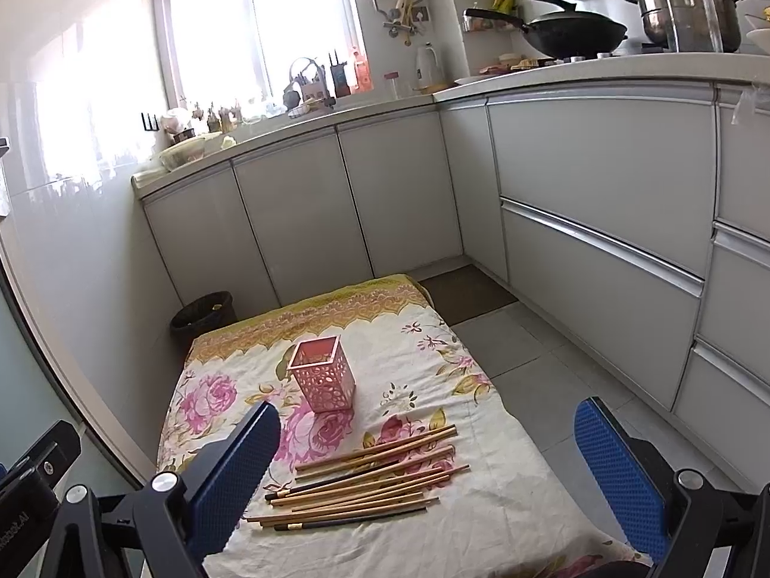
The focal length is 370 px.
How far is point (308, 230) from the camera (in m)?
1.315
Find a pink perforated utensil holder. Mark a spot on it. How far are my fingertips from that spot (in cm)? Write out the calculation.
Where the fingertips would meet: at (431, 403), depth ≈ 12.9 cm
Pink perforated utensil holder: at (320, 369), depth ≈ 51.9 cm
Forward = object depth - fingertip depth = 51.9 - 12.9 = 39.0 cm
Right of the fingertips ≈ -15.9 cm
Down from the fingertips ≈ 6.3 cm
Distance = √(forward² + right² + down²) = √(39.0² + (-15.9)² + 6.3²) = 42.6 cm
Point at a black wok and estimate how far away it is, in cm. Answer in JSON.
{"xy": [565, 33], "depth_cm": 74.5}
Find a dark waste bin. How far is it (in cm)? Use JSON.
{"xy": [198, 323], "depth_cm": 100.3}
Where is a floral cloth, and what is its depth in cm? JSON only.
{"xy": [505, 533], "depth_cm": 33.2}
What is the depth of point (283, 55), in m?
1.505
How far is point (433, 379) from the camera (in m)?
0.590
